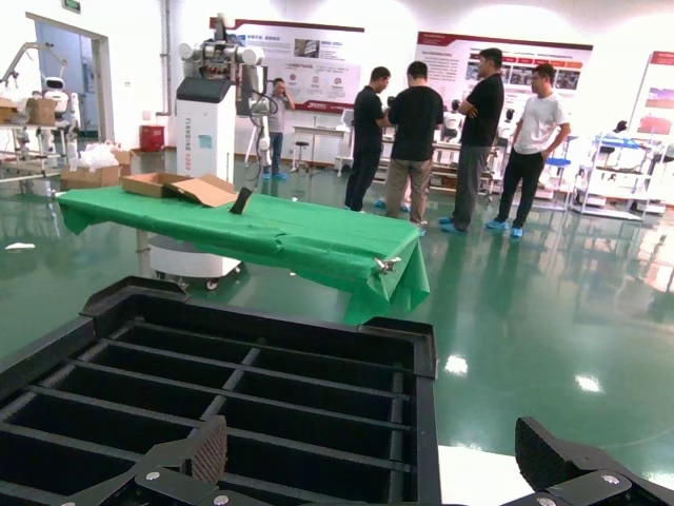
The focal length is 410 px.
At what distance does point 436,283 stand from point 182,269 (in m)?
1.737

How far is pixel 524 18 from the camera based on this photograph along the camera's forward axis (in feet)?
19.481

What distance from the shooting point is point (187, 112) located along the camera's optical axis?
7.389ft

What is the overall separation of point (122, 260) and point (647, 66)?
23.118ft

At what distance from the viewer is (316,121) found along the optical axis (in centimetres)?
678.6

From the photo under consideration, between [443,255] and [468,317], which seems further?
[443,255]

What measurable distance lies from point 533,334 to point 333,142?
5.139 m

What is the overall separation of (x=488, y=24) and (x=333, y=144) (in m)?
2.902

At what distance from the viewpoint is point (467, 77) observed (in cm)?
624.5

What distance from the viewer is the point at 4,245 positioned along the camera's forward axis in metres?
2.863

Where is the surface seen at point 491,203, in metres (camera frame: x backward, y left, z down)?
(-5.708, -2.106, -0.713)

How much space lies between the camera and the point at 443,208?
5.294 m

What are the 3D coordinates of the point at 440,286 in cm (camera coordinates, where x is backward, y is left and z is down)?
(-294.4, -72.3, 21.9)

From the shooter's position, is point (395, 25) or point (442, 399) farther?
point (395, 25)

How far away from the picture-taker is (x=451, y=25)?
20.176ft

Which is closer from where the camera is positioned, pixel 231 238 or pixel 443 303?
pixel 231 238

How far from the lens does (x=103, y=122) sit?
6248mm

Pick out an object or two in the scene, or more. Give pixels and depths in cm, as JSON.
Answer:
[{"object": "green-covered table", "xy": [264, 237], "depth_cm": 89.2}]
